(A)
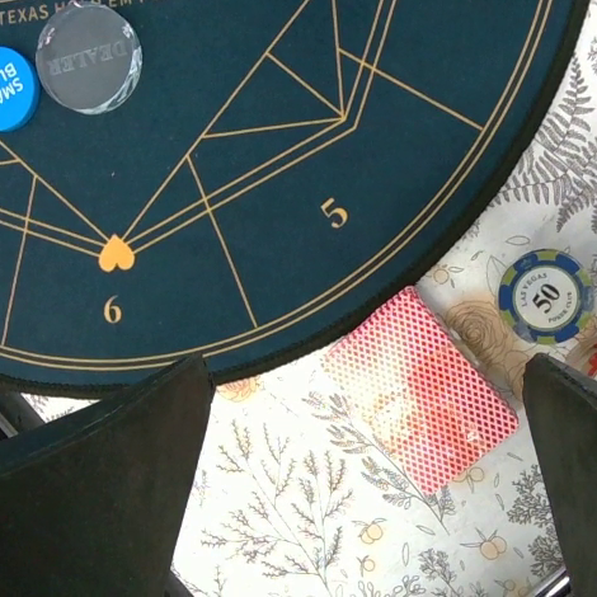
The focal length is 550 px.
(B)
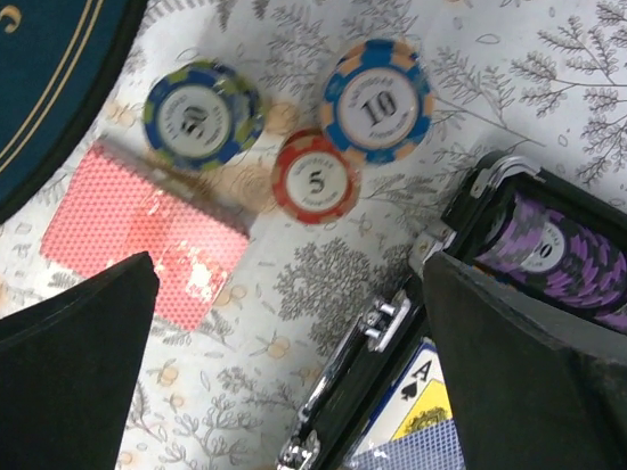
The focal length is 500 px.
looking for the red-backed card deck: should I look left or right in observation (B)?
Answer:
Left
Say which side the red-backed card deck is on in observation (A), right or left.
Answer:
Right
